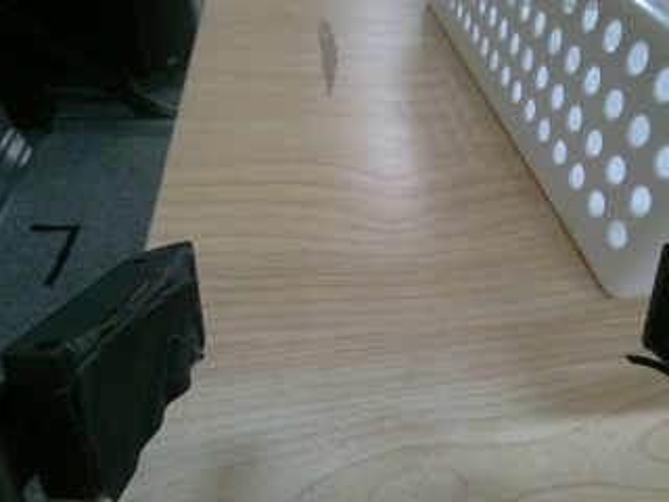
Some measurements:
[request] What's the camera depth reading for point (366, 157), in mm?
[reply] Approx. 199 mm
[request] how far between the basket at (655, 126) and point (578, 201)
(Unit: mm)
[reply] Approx. 44 mm
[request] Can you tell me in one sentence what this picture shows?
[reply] A close view of a light wooden tabletop with a white container full of holes at the upper right, dark gripper fingers at the sides, and a dark floor to the left.
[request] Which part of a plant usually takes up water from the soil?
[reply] The roots
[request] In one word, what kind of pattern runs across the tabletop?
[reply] Woodgrain
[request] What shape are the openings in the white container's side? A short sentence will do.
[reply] They are round or slightly oval holes.
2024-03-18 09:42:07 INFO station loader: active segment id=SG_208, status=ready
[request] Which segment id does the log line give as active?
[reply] SG_208
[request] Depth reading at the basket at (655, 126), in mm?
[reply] Approx. 123 mm
